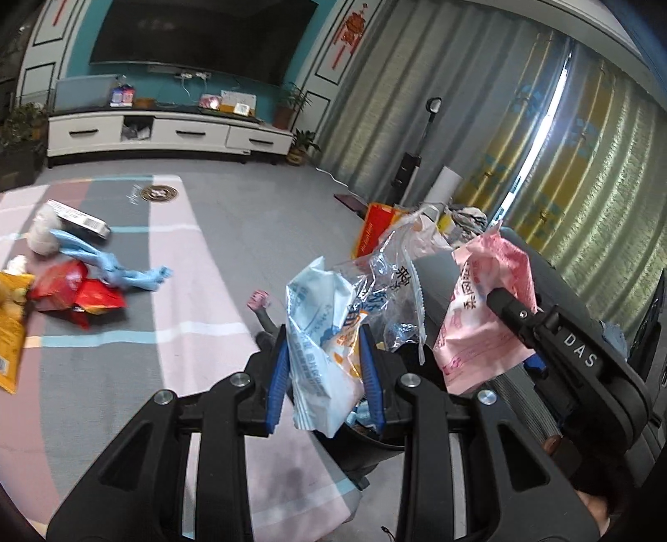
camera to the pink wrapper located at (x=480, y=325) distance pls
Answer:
~15.3 cm
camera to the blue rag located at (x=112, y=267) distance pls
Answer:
~19.4 cm
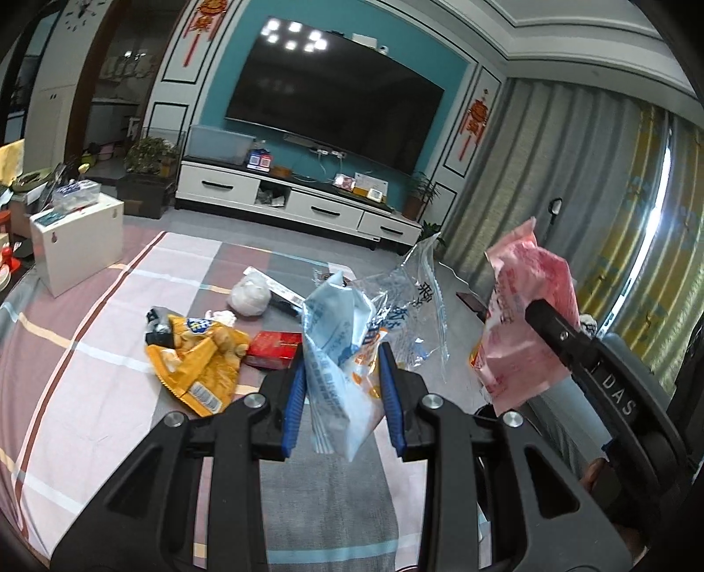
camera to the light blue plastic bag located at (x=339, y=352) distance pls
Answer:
~11.0 cm
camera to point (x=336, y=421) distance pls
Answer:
~10.0 cm
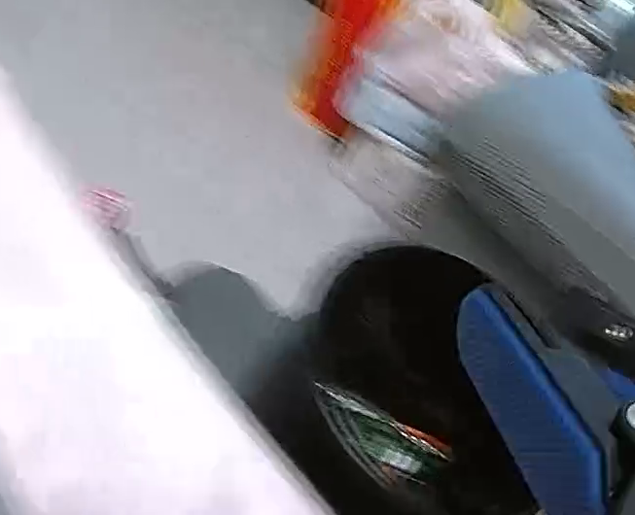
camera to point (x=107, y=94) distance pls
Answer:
~106.9 cm
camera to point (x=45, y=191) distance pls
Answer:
~32.4 cm
